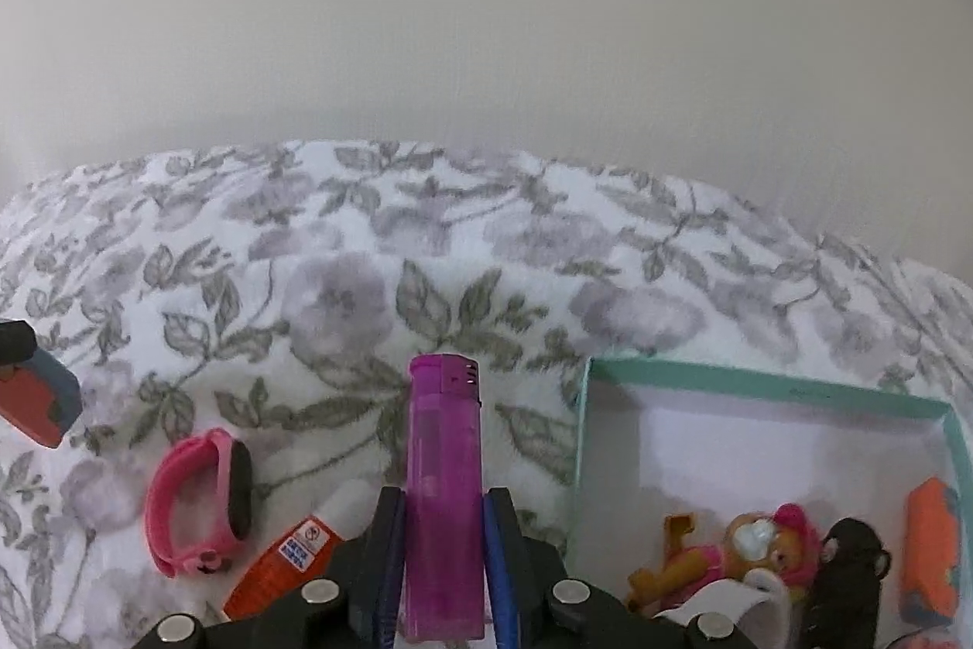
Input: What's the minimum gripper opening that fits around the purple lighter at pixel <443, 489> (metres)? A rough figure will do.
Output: About 0.02 metres, judging by the image.
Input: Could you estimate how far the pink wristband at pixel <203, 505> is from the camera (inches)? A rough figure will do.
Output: Maybe 7 inches.
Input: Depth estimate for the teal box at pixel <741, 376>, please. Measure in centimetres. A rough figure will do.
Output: Depth: 17 centimetres.
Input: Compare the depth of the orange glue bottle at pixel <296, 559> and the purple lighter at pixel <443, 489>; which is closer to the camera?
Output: The purple lighter is nearer.
